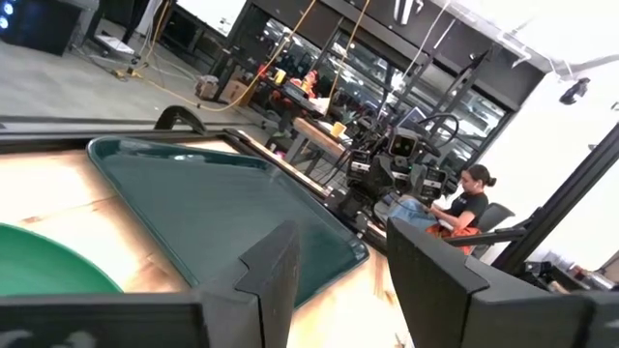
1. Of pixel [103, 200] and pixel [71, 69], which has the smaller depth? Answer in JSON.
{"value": "pixel [103, 200]"}
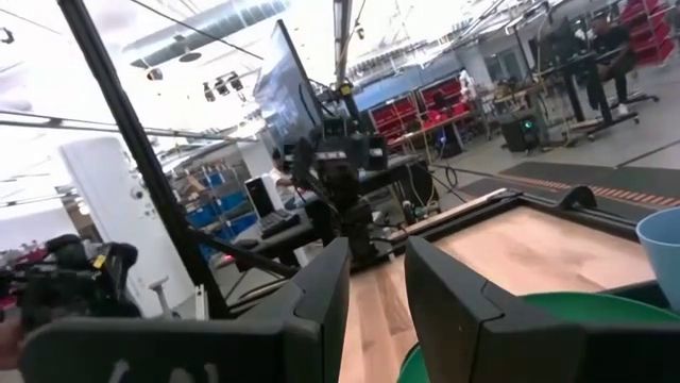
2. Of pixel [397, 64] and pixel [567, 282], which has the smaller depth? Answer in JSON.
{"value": "pixel [567, 282]"}
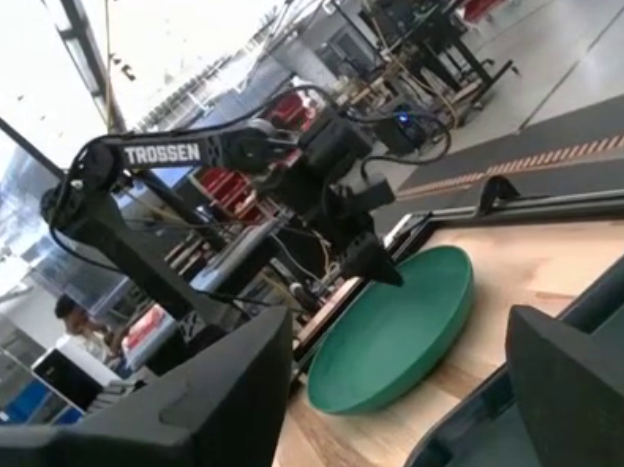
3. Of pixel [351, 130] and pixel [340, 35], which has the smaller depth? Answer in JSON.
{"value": "pixel [351, 130]"}
